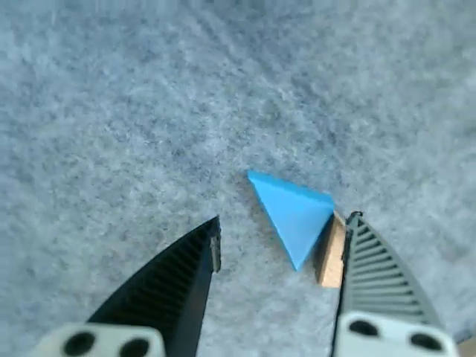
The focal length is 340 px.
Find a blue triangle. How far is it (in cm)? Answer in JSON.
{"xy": [300, 211], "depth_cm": 12.3}
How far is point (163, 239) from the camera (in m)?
0.139
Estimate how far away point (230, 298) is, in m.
0.152
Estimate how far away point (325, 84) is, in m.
0.114
